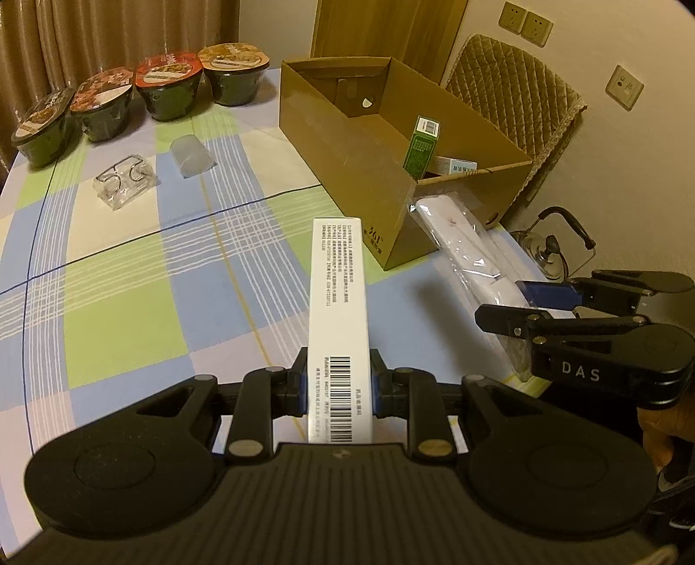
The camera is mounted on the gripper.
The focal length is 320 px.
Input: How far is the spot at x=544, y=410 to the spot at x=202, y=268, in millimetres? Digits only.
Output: 348
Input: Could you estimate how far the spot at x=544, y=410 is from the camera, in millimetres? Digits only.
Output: 68
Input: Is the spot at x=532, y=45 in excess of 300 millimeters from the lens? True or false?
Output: true
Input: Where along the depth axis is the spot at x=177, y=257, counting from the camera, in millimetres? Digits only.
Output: 345
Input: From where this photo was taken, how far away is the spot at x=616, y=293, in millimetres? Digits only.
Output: 155
